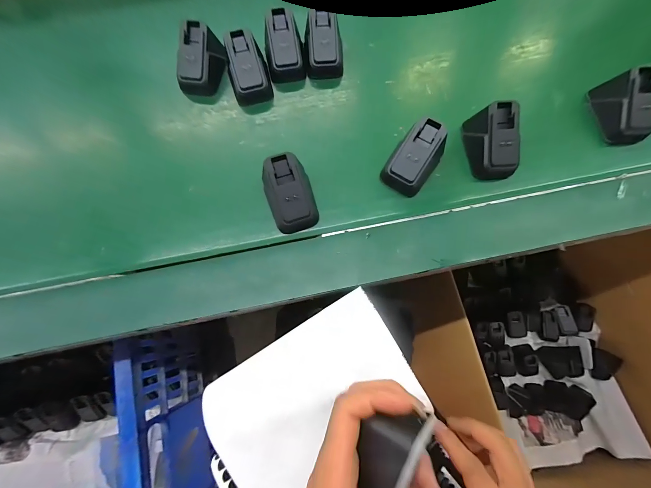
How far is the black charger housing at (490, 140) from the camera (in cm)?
27.5
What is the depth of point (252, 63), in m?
0.28
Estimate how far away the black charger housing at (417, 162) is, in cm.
27.0
